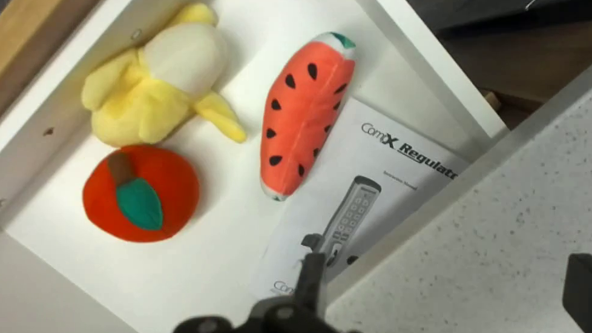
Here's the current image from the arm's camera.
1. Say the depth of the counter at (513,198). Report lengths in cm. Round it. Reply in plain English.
Measured from the camera, the counter at (513,198) is 24 cm away.
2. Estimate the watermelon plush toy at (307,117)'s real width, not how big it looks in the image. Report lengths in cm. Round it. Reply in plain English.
A gripper closing on the watermelon plush toy at (307,117) needs an opening of about 5 cm.
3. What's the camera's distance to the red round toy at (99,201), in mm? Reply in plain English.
The z-distance from the camera to the red round toy at (99,201) is 326 mm.
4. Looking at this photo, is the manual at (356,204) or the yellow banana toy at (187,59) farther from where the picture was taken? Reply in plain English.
Depth comparison of the manual at (356,204) and the yellow banana toy at (187,59): the farther is the manual.
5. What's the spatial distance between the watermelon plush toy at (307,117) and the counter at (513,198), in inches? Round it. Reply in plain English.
The distance separating the watermelon plush toy at (307,117) and the counter at (513,198) is roughly 6 in.
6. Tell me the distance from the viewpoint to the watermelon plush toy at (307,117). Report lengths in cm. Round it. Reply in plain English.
From the viewpoint of this photo, the watermelon plush toy at (307,117) is 33 cm away.
